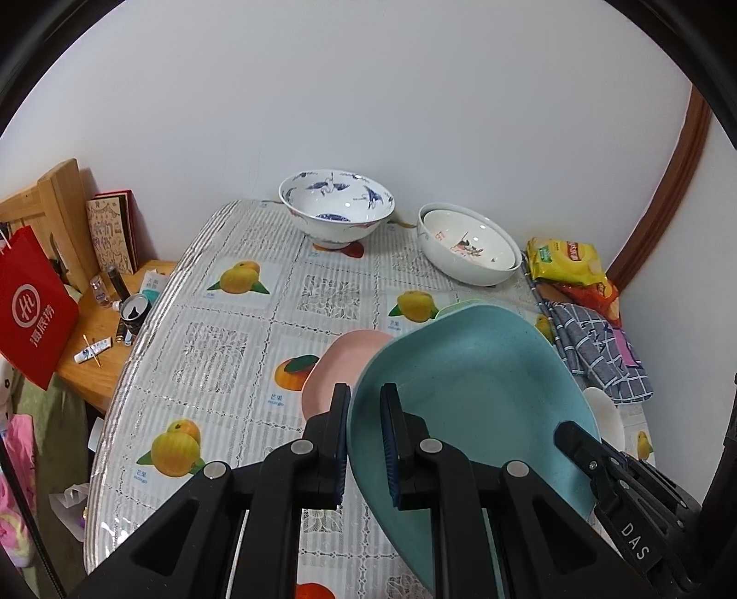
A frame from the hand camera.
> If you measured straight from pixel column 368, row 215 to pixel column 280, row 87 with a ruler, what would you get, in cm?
~28.6 cm.
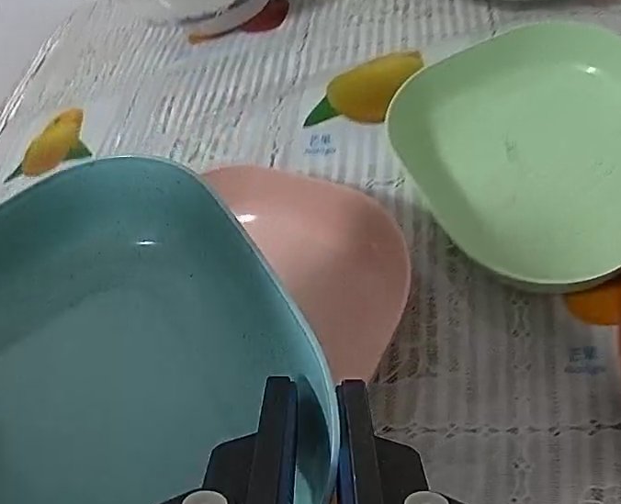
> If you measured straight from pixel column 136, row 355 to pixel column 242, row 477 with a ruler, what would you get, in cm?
~7.5 cm.
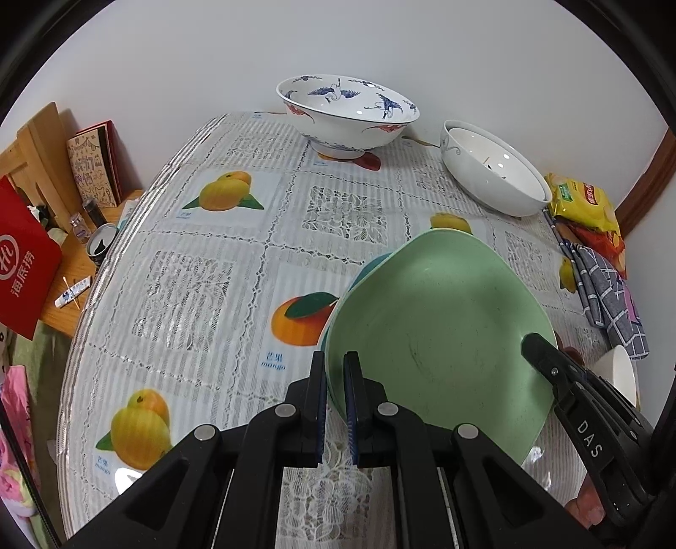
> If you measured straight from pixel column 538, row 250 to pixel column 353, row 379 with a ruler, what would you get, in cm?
~36.1 cm.
